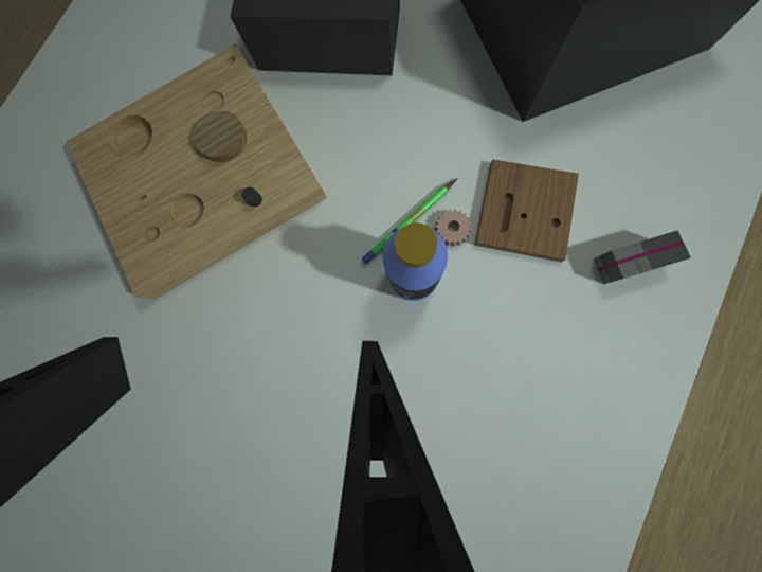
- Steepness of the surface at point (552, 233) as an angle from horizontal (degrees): 0°
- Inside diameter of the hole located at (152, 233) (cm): 1.7 centimetres
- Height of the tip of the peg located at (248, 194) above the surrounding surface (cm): 1.4 centimetres
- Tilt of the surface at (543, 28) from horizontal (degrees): 90°
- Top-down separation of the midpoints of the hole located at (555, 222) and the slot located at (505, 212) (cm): 5.0 centimetres
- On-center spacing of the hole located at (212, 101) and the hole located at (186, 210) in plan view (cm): 12.7 centimetres
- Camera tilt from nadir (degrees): 11°
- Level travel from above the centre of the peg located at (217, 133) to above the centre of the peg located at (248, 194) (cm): 8.0 centimetres
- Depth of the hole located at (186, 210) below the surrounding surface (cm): 0.9 centimetres
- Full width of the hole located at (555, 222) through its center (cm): 1.0 centimetres
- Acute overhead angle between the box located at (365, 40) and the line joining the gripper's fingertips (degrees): 5°
